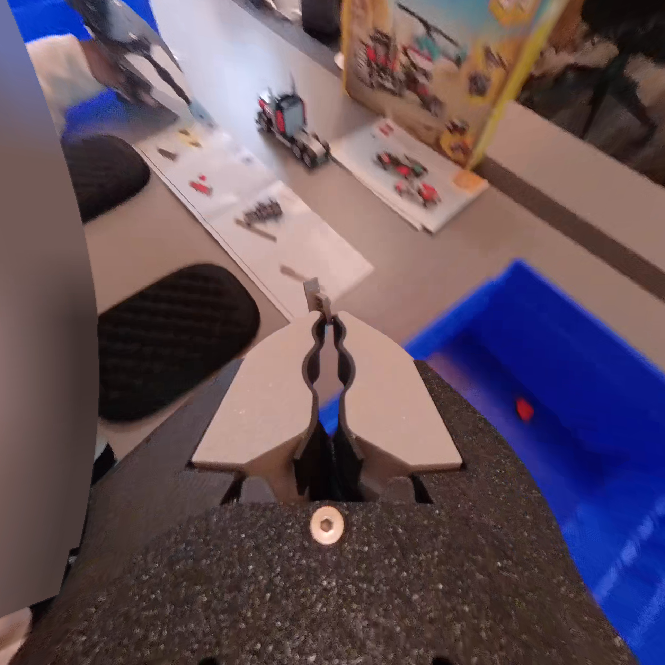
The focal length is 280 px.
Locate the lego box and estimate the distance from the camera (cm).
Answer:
(442,68), 34.8 cm

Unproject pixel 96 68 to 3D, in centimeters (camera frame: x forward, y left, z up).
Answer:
(38.7, 32.7, 36.6)

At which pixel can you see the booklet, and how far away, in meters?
[287,230], 0.365 meters

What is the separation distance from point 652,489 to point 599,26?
2001 millimetres

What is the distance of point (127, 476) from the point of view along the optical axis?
0.061 meters

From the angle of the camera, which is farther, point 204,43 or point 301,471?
point 204,43

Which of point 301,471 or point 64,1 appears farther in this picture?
point 64,1

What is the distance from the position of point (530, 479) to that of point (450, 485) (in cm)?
1.9

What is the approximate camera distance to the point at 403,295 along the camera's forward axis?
33.3 cm

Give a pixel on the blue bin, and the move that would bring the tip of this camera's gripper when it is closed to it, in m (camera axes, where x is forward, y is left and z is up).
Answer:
[539,360], offset (0.118, -0.197, -0.034)

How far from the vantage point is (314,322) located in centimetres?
11.6

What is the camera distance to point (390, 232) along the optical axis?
36.8cm

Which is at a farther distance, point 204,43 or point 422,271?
point 204,43

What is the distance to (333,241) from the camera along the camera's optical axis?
0.360 meters

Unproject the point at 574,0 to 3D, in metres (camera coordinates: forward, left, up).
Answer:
(1.609, -1.397, 1.917)

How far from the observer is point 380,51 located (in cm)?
38.9

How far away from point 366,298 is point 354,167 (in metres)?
0.216

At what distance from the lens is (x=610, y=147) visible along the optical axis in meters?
1.508

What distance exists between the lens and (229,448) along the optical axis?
6.7cm
